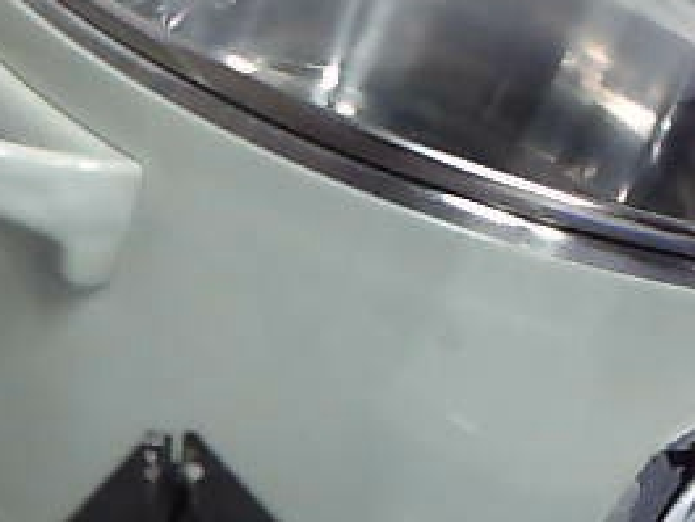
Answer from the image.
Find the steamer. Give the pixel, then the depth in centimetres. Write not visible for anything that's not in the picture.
(363, 392), 19 cm

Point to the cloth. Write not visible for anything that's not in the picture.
not visible

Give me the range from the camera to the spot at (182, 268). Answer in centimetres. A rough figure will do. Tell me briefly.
From where the picture was taken, the spot at (182, 268) is about 19 cm away.

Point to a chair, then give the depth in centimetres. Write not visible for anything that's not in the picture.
not visible

